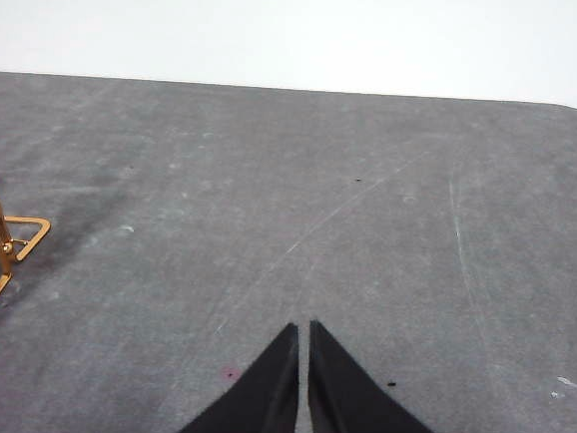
### fingertips—the gold rack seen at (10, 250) distance? Tell me briefly.
Distance from the fingertips to the gold rack: 26.2 centimetres.

